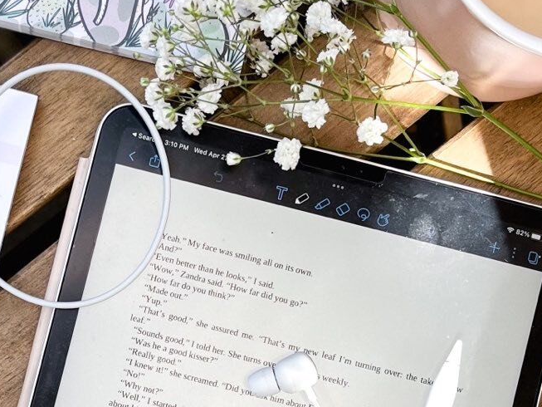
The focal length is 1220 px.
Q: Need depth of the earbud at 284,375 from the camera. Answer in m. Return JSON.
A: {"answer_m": 0.419}
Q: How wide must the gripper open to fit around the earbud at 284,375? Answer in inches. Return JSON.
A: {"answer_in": 0.5}
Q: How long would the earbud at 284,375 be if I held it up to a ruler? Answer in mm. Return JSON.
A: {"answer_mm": 24}
